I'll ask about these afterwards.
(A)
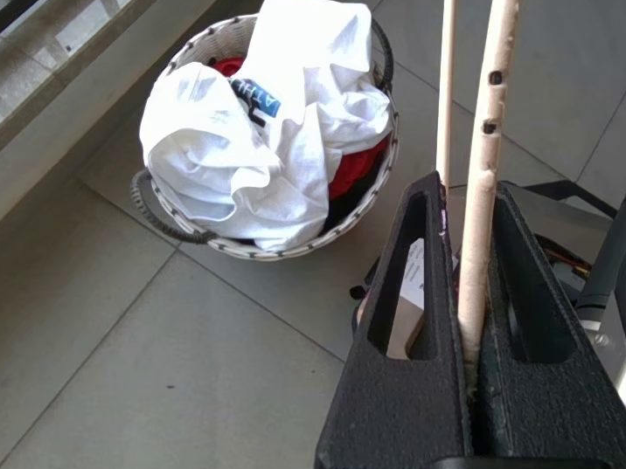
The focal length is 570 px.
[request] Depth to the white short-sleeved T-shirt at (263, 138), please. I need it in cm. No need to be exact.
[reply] That's 77 cm.
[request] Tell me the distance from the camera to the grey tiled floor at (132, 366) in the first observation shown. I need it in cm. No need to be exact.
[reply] Depth: 106 cm.
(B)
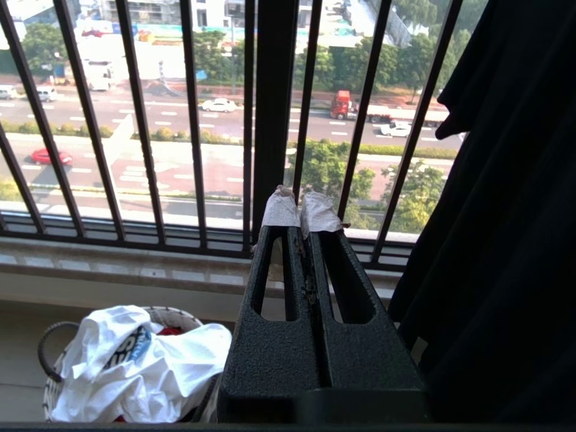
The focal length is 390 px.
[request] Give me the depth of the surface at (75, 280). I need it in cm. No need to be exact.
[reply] Maybe 115 cm.
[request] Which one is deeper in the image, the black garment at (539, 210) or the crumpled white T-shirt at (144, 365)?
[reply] Farther: the crumpled white T-shirt
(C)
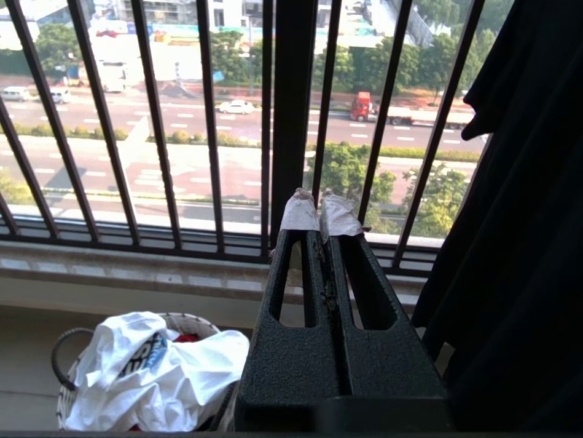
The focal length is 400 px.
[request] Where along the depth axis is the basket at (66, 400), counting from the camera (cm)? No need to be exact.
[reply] About 83 cm.
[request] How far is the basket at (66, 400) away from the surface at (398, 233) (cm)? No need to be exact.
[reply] I'd say 89 cm.
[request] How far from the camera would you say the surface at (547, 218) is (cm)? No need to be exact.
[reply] I'd estimate 44 cm.
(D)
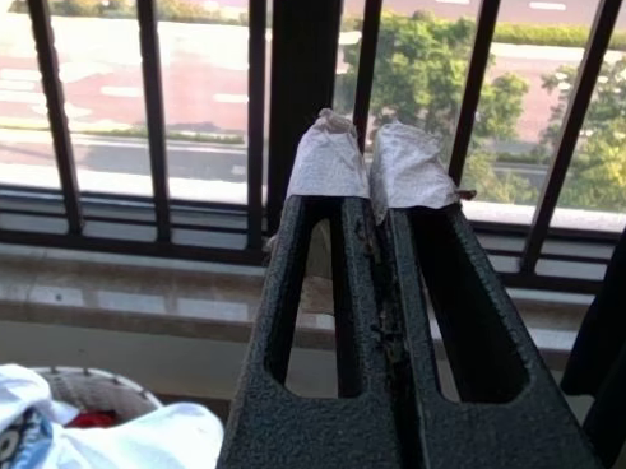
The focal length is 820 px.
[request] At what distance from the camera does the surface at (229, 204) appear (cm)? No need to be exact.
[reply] The camera is 119 cm from the surface at (229, 204).
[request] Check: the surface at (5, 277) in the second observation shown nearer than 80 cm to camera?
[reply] No
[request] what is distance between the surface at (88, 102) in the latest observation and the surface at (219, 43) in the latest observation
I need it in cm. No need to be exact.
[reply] Around 20 cm, point to point.
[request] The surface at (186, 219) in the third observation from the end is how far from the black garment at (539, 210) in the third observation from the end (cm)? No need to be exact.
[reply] roughly 91 cm
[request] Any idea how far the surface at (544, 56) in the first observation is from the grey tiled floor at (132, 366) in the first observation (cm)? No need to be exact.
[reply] I'd say 108 cm.
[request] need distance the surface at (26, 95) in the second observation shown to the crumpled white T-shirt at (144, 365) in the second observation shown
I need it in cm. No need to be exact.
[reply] That's roughly 67 cm.
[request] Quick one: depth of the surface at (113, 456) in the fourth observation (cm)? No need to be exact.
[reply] 87 cm.
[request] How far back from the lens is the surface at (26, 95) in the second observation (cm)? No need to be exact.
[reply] Around 88 cm.
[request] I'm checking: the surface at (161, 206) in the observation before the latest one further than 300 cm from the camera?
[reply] No
